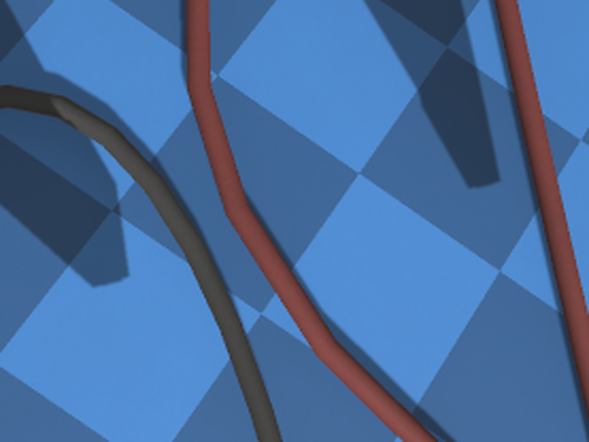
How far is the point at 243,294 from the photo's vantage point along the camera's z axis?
0.450 feet

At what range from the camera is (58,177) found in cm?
13.8

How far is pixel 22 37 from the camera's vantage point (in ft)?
0.471

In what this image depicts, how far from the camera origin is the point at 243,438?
0.132m

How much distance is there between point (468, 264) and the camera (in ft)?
0.468
